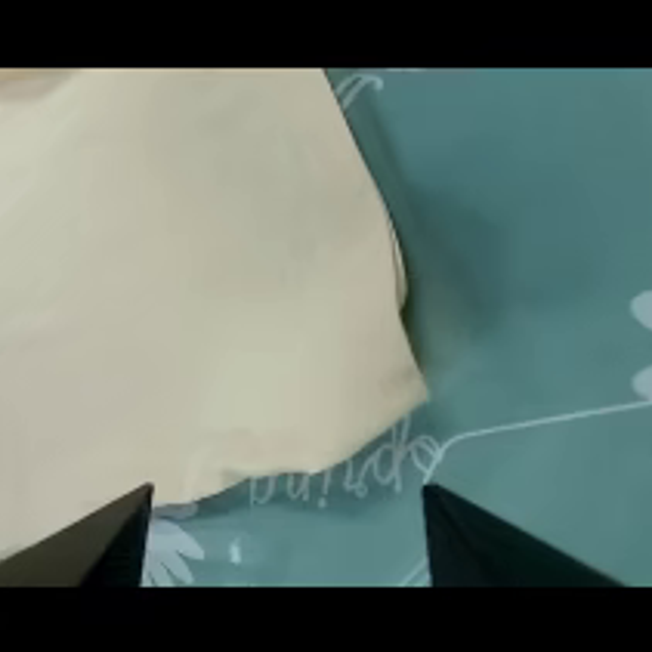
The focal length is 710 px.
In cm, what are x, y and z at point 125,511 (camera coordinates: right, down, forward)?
(-4.9, 4.5, 16.7)

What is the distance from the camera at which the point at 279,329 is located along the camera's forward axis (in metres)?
0.276

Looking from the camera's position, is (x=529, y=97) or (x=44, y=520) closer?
(x=529, y=97)

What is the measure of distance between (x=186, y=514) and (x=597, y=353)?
20.4 centimetres

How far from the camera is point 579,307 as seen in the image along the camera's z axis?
215mm

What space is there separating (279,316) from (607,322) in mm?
118

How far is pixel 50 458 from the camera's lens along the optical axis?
371 mm

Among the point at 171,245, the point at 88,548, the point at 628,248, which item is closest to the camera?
the point at 88,548

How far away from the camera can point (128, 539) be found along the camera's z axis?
0.165m

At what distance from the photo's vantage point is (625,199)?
0.661 ft

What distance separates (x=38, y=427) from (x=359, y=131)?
24.3 cm

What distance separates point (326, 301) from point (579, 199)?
0.093 m

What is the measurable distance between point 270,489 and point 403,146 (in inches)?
6.03

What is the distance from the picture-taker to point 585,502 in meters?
0.228

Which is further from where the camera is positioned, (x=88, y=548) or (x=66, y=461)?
(x=66, y=461)

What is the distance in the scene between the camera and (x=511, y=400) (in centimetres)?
23.4

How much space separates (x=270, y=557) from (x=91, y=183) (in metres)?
0.185

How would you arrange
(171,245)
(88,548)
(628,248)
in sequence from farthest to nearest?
(171,245)
(628,248)
(88,548)

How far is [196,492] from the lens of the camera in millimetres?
319

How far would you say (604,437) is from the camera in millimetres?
220

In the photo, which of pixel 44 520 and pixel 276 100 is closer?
pixel 276 100

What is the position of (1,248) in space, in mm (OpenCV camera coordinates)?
(-164, -39, 353)

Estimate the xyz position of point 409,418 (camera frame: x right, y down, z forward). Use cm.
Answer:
(3.0, 3.4, 25.7)
